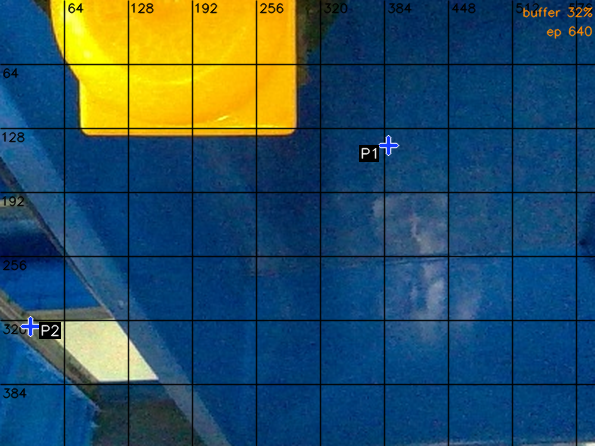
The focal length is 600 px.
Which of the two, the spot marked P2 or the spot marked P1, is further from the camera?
spot marked P2
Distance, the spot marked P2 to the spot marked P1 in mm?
561
